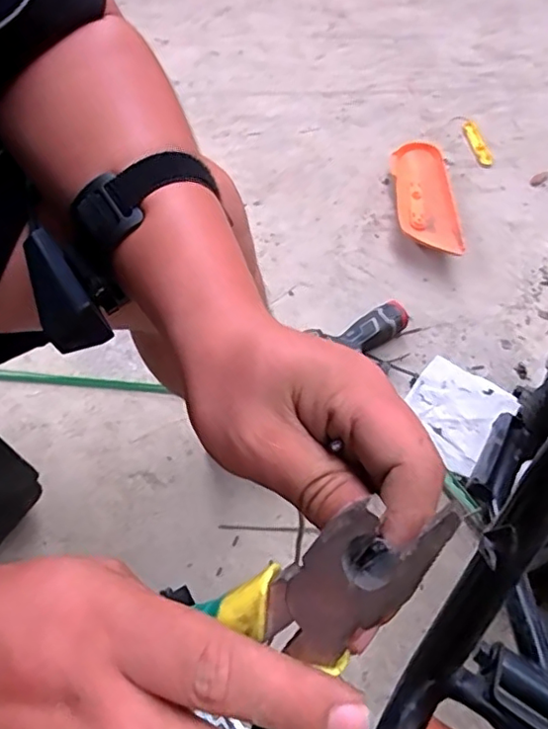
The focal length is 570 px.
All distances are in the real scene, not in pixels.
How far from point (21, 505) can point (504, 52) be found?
1.600m

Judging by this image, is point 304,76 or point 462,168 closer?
point 462,168

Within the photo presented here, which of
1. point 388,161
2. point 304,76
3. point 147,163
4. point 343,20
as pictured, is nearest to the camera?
point 147,163

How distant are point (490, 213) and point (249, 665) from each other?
124.5cm

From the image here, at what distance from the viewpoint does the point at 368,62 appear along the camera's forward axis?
1495 millimetres

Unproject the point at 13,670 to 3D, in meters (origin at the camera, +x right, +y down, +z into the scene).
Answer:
(-0.081, 0.095, 0.178)

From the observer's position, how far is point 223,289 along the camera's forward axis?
259mm

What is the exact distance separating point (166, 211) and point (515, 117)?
1.453 meters

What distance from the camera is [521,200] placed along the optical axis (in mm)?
1251

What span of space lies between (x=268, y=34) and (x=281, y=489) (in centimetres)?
172.2

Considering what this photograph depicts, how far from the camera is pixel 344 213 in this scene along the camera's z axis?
121.0cm

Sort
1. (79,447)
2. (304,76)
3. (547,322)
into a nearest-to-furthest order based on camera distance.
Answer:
(79,447) → (547,322) → (304,76)

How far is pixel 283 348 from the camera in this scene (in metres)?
0.221

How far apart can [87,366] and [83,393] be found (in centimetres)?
5.1

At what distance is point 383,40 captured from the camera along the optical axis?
1.605 metres

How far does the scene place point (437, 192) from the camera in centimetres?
119.5

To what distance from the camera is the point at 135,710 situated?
166mm

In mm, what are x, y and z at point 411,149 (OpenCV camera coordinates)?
(306, -480, 1281)

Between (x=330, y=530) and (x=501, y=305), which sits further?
(x=501, y=305)

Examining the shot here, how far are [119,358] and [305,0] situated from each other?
1355mm

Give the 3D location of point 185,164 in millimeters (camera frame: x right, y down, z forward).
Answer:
(-47, -106, 304)

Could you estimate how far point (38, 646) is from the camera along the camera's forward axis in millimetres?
178

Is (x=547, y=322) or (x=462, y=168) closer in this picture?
(x=547, y=322)
